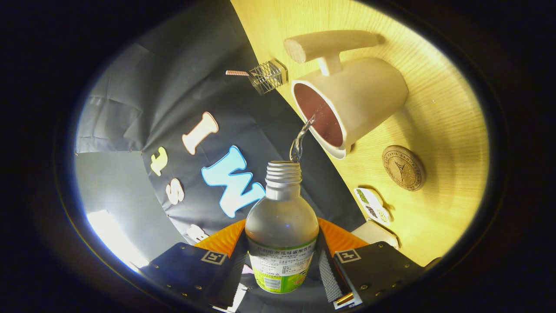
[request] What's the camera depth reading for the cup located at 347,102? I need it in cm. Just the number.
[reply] 8.3
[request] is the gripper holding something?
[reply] yes, it is
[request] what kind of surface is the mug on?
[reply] a light, yellowish wood-grain surface
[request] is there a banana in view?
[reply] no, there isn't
